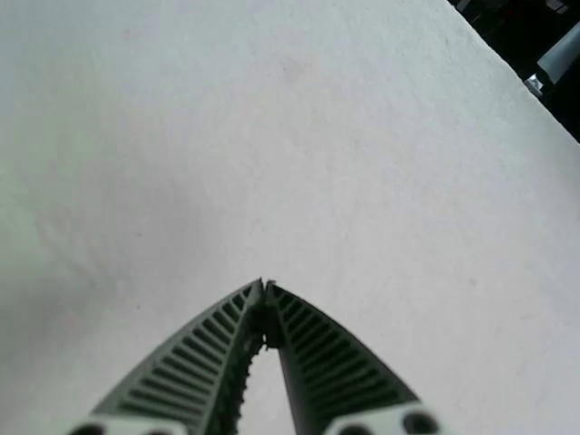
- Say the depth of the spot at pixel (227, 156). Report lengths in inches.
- It's roughly 8in from the lens.
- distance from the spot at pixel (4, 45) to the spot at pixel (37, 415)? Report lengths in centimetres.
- My estimate is 15cm.
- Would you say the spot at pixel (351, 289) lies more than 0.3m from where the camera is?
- No
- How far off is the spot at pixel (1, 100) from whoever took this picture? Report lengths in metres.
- 0.17m from the camera.
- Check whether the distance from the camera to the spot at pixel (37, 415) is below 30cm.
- Yes
